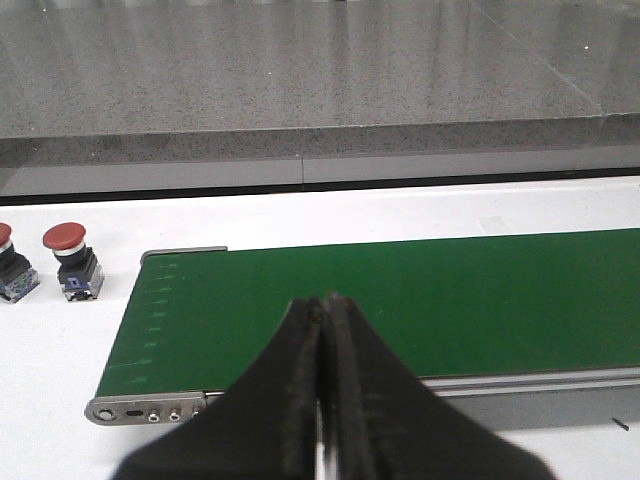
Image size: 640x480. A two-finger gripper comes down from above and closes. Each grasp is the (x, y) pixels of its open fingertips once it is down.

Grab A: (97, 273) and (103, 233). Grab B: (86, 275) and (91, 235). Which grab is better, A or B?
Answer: B

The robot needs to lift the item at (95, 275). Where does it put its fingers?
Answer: [[41, 269], [104, 246]]

